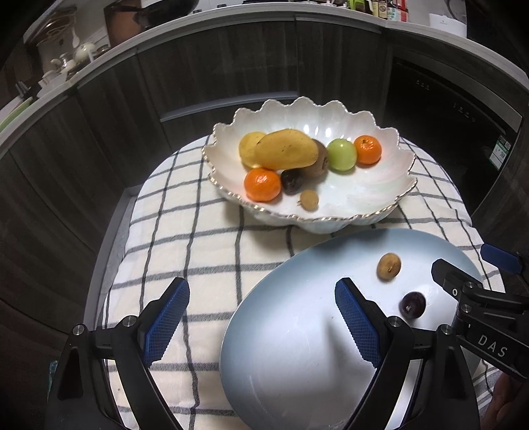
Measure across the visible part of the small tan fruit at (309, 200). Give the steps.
Real span ≈ 2.6 cm
Endpoints: (309, 189), (309, 211)
Span in the image = 211 - 189 = 22 px
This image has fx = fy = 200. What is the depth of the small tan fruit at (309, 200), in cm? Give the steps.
Depth = focal length · real span / span in the image = 200 · 2.6 / 22 = 23.6 cm
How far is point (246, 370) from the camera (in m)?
0.14
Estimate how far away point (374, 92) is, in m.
0.66
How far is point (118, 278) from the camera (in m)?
0.22
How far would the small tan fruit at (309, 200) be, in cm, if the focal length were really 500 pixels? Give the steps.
Depth = focal length · real span / span in the image = 500 · 2.6 / 22 = 59.1 cm
